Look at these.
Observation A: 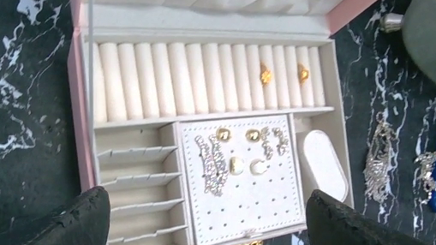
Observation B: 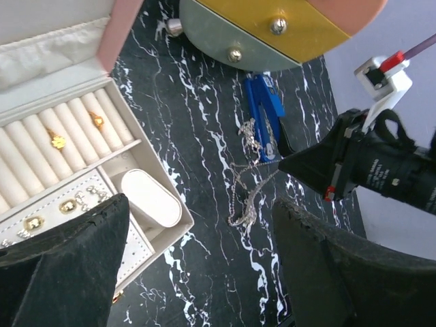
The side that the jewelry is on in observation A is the right.
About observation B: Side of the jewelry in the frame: left.
